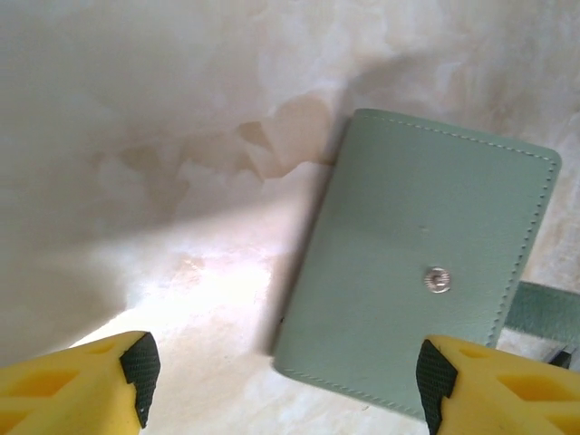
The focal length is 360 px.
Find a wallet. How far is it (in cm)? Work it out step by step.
Pixel: (433, 207)
Edge pixels: (405, 414), (492, 135)
Size in the image = sqrt((492 - 405)**2 + (414 - 135)**2) = 292 px
Real size ~ 10.4 cm
Depth = focal length * real size / size in the image = 360 * 10.4 / 292 = 12.8 cm
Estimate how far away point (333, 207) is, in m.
0.135
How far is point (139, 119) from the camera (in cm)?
9.5
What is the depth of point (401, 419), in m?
0.229
